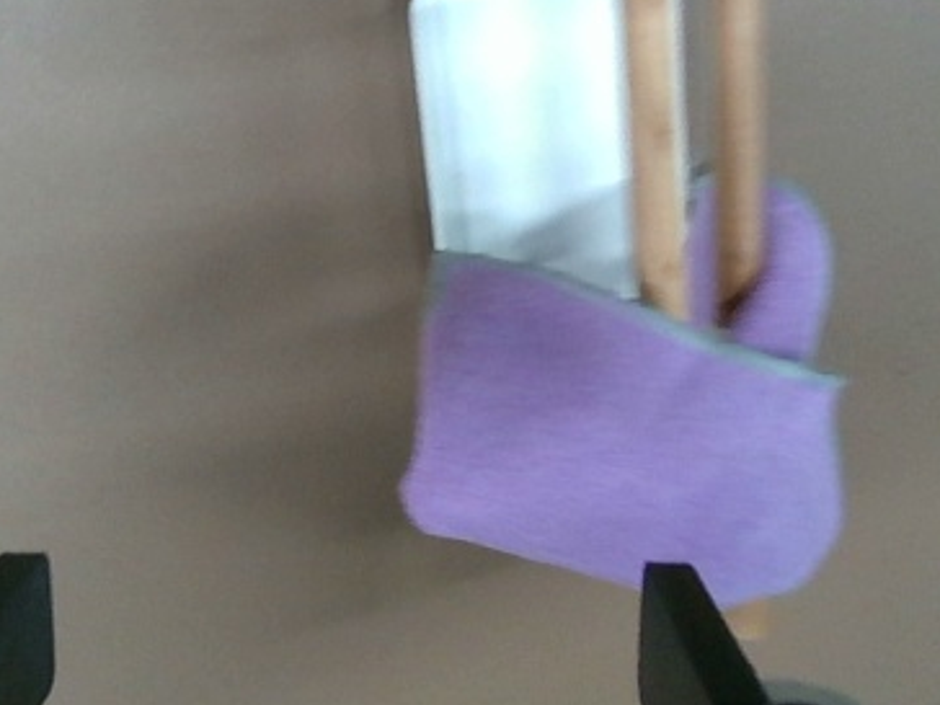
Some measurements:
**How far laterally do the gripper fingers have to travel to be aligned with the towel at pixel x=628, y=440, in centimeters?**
7.1 centimetres right

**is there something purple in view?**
yes, there is

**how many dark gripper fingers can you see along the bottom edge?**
there are two dark gripper fingers.

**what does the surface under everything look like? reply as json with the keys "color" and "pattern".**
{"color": "brown", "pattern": "plain"}

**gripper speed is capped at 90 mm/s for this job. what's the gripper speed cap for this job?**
the gripper speed is capped at 90 mm/s.

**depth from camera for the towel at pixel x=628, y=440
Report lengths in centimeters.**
about 28.1 centimetres

